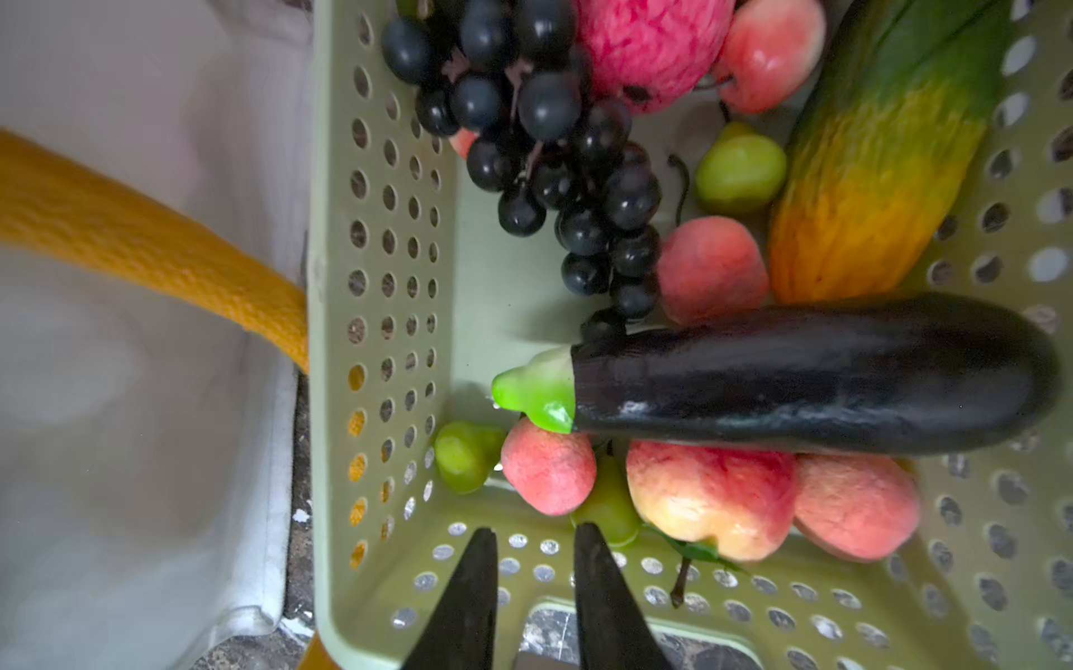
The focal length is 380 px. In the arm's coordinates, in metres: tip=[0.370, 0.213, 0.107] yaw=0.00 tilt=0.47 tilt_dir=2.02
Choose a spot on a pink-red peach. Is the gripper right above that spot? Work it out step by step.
Pink-red peach: pixel (549, 462)
Where the gripper would land: (561, 461)
Error right in the picture ≈ -0.004 m
Error up in the picture ≈ -0.001 m
Picture right, in the arm's axes = (cos(yaw), sin(yaw)) = (cos(0.00), sin(0.00)) = (1.000, 0.000)
Picture up, in the arm's axes = (-sin(yaw), cos(yaw)) = (0.000, 1.000)
Move = error right × picture right + error up × picture up = -0.004 × (1.000, 0.000) + (-0.001) × (0.000, 1.000) = (-0.004, -0.001) m
Goal = tip + move = (0.370, 0.213) + (-0.004, -0.001) = (0.366, 0.212) m
Length of the move = √((-0.004)² + (-0.001)²) = 0.004 m
Lined up (within 0.02 m)? 0.004 < 0.02, so yes
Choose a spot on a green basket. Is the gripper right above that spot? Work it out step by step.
Green basket: pixel (437, 298)
Where the gripper would land: (561, 461)
Error right in the picture ≈ -0.060 m
Error up in the picture ≈ 0.060 m
Picture right, in the arm's axes = (cos(yaw), sin(yaw)) = (cos(0.00), sin(0.00)) = (1.000, 0.000)
Picture up, in the arm's axes = (-sin(yaw), cos(yaw)) = (0.000, 1.000)
Move = error right × picture right + error up × picture up = -0.060 × (1.000, 0.000) + 0.060 × (0.000, 1.000) = (-0.060, 0.060) m
Goal = tip + move = (0.370, 0.213) + (-0.060, 0.060) = (0.310, 0.273) m
Length of the move = √((-0.060)² + 0.060²) = 0.085 m
Lined up (within 0.02 m)? 0.085 ≥ 0.02, so no
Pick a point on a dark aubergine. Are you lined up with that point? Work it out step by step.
Dark aubergine: pixel (903, 373)
Where the gripper would land: (561, 461)
Error right in the picture ≈ 0.095 m
Error up in the picture ≈ 0.039 m
Picture right, in the arm's axes = (cos(yaw), sin(yaw)) = (cos(0.00), sin(0.00)) = (1.000, 0.000)
Picture up, in the arm's axes = (-sin(yaw), cos(yaw)) = (0.000, 1.000)
Move = error right × picture right + error up × picture up = 0.095 × (1.000, 0.000) + 0.039 × (0.000, 1.000) = (0.095, 0.039) m
Goal = tip + move = (0.370, 0.213) + (0.095, 0.039) = (0.465, 0.252) m
Length of the move = √(0.095² + 0.039²) = 0.103 m
Lined up (within 0.02 m)? 0.103 ≥ 0.02, so no
